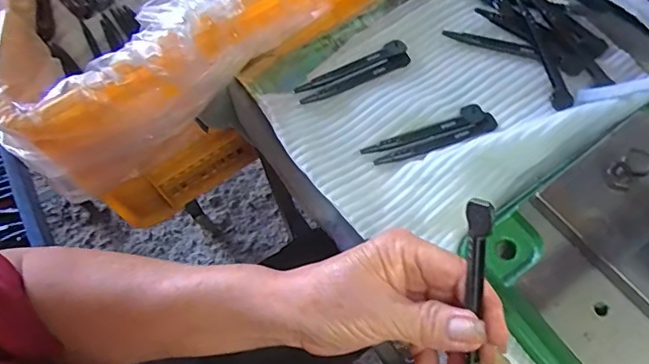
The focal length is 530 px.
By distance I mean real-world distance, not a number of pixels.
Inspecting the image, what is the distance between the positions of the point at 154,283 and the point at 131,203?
29.3cm

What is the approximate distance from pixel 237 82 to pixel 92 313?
0.207 metres

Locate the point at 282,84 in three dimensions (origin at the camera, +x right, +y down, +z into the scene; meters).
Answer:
(-0.034, -0.079, 0.426)

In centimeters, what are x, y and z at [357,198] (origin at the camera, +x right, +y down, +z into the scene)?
(2.3, 1.1, 37.2)

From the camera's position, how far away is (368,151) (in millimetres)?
396

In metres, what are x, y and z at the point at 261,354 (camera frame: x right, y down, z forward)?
(-0.054, 0.147, 0.451)

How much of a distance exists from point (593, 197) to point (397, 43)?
195 millimetres

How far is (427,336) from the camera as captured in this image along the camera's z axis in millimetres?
259

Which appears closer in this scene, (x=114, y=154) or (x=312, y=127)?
(x=312, y=127)

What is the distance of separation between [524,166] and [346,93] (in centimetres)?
14.4

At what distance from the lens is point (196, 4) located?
41.1cm

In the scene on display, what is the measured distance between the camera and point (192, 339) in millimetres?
307

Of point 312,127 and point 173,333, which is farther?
point 312,127

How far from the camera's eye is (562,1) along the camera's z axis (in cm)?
44.7

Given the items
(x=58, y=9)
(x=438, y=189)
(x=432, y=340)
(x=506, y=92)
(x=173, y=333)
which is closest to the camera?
(x=432, y=340)

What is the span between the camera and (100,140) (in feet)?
1.372

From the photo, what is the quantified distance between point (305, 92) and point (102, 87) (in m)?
0.151

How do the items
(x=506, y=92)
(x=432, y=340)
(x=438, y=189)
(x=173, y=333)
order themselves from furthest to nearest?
(x=506, y=92), (x=438, y=189), (x=173, y=333), (x=432, y=340)

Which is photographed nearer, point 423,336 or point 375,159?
point 423,336

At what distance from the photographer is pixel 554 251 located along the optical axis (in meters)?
0.325

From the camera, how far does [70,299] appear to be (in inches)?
12.34

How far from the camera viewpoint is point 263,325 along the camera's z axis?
0.933ft

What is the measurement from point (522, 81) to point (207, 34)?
254 mm
